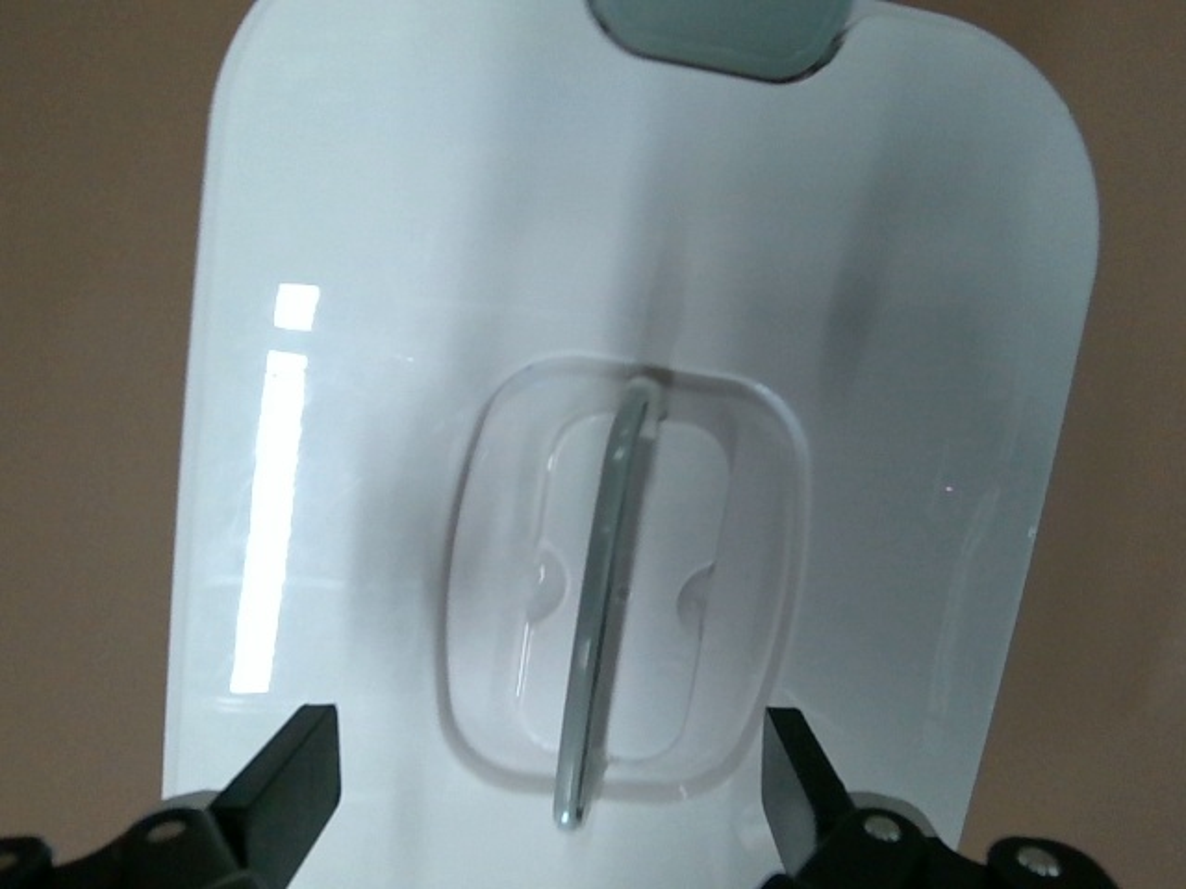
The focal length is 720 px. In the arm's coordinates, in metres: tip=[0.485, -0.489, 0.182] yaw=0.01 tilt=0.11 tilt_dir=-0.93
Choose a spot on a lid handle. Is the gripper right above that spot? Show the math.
Lid handle: pixel (603, 632)
Spot straight below the gripper: (553, 640)
Offset right in the image ≈ 0.014 m
Offset up in the image ≈ 0.003 m
Image right, in the arm's axes = (cos(yaw), sin(yaw)) = (cos(0.01), sin(0.01)) = (1.000, 0.010)
Image up, in the arm's axes = (-sin(yaw), cos(yaw)) = (-0.010, 1.000)
Move = offset right · image right + offset up · image up = 0.014 · (1.000, 0.010) + 0.003 · (-0.010, 1.000) = (0.014, 0.003) m
Goal = tip + move = (0.485, -0.489) + (0.014, 0.003) = (0.499, -0.486) m
Distance to move = √(0.014² + 0.003²) = 0.014 m
Lined up (within 0.02 m)? 0.014 < 0.02, so yes
